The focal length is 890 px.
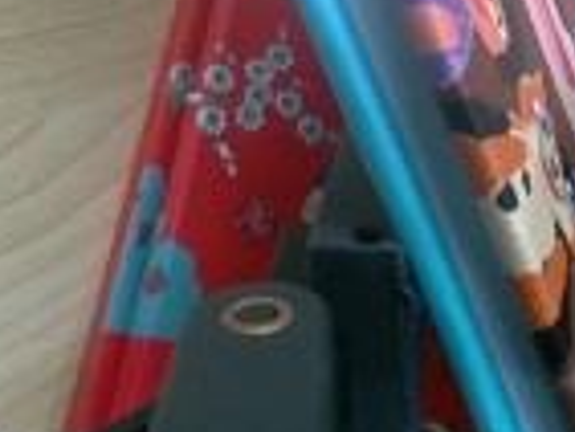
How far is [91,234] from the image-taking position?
21.0cm

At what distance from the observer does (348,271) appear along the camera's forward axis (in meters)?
0.081

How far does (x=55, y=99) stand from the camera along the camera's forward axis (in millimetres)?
208

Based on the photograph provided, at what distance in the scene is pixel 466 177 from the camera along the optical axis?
0.241 feet

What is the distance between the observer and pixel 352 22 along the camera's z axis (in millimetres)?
69

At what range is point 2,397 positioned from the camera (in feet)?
0.652

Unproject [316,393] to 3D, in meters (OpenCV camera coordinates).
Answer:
(0.002, 0.013, 0.066)

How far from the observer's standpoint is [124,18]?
0.216 m

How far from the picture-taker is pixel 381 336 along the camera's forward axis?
0.271ft

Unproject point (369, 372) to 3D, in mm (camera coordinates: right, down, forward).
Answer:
(8, 15, 84)

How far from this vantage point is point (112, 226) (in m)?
0.212
